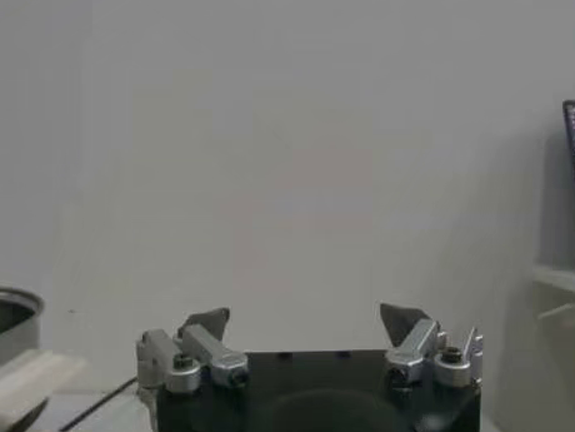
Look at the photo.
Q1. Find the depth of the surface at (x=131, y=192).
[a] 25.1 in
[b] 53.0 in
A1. [a]

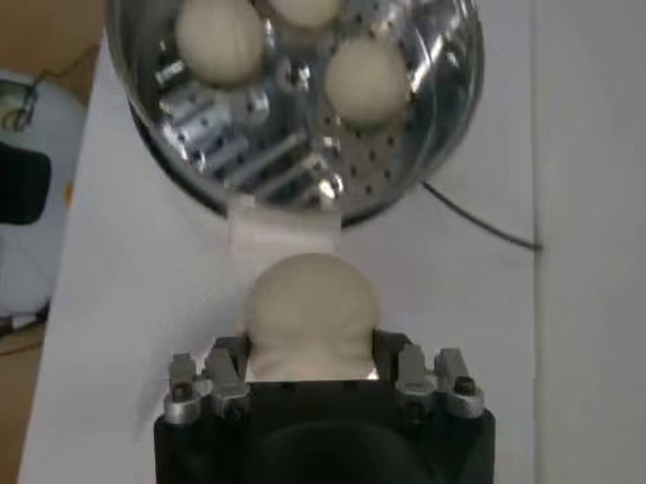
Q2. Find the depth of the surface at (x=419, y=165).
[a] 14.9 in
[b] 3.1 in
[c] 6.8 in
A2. [a]

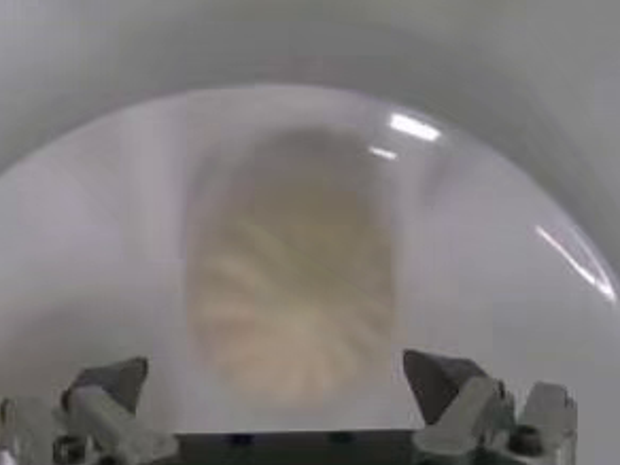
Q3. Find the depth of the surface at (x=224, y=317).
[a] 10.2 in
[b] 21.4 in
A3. [a]

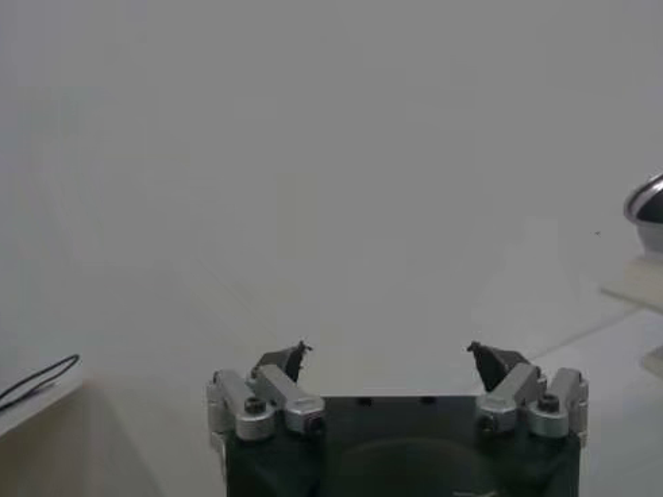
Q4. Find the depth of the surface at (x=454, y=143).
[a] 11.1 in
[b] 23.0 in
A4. [b]

